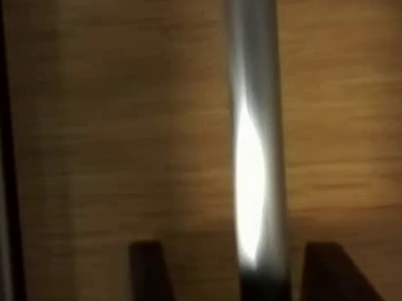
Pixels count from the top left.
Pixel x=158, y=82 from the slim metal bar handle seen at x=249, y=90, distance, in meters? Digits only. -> 0.03
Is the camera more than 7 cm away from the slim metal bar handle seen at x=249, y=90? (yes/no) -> yes
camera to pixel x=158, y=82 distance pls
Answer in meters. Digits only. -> 0.17
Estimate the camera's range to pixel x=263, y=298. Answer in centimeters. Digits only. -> 15
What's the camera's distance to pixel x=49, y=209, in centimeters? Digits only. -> 17
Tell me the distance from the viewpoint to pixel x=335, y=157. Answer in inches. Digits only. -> 7
